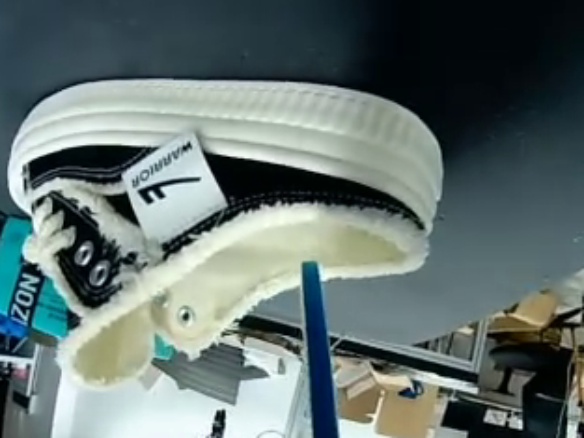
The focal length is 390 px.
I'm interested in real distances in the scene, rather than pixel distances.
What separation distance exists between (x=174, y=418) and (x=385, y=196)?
12.239 feet

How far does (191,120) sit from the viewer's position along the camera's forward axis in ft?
0.489

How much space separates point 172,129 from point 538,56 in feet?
0.425

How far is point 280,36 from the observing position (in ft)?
0.412

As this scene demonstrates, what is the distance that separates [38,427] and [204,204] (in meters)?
4.572

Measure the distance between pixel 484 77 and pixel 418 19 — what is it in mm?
29

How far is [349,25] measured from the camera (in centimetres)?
11.3

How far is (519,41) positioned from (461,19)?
18mm

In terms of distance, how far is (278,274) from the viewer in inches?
7.39

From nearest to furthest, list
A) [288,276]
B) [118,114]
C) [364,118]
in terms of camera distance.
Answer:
[364,118] < [118,114] < [288,276]

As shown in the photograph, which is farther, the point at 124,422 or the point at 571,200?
the point at 124,422

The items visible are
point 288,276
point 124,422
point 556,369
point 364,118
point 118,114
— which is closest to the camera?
point 364,118

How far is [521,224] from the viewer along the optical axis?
182 millimetres

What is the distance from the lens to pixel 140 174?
0.144 metres

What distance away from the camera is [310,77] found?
0.464ft

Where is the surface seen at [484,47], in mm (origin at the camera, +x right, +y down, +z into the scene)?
(54, -56, 101)

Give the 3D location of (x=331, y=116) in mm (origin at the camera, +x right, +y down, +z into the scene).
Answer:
(13, -37, 137)

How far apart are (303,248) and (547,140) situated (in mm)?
116

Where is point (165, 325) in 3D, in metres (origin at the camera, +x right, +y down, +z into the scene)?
(-0.071, 0.055, 0.203)

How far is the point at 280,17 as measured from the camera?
0.118 metres

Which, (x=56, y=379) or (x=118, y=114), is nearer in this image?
(x=118, y=114)

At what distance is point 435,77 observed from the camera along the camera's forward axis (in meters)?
0.121
